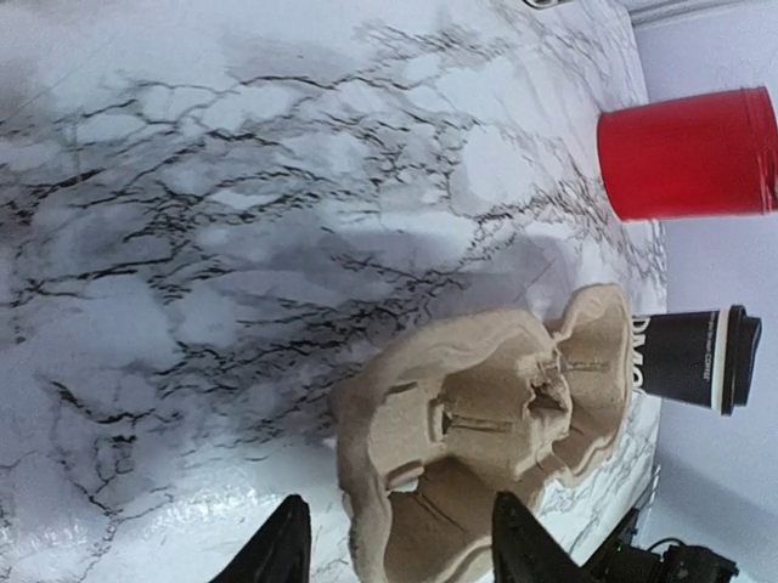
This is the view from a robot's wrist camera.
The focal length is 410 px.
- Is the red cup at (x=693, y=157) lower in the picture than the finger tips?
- No.
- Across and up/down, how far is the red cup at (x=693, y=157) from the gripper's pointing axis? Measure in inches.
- The alignment correction needed for the red cup at (x=693, y=157) in the gripper's own frame is 8.7 in to the right and 3.3 in up.
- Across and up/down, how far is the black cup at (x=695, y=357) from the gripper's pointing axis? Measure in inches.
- To center the black cup at (x=695, y=357) on the tool axis, the gripper moves 8.6 in to the right and 2.1 in down.
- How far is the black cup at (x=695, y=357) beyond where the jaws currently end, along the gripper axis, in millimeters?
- Something like 142 mm.
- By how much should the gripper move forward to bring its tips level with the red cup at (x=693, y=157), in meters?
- It's 0.202 m.
